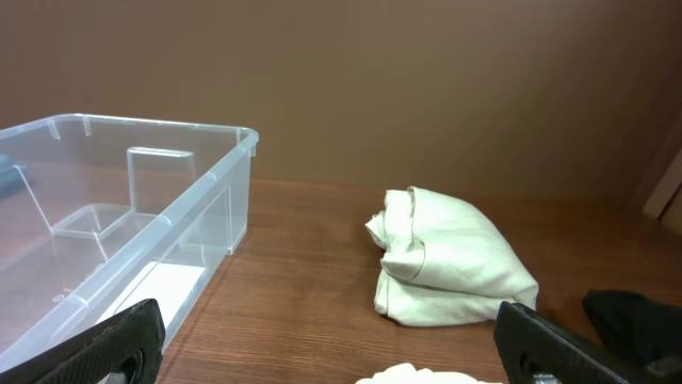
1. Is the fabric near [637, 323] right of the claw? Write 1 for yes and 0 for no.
1
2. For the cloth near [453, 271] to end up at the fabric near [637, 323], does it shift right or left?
Right.
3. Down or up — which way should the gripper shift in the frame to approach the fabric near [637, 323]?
Down.
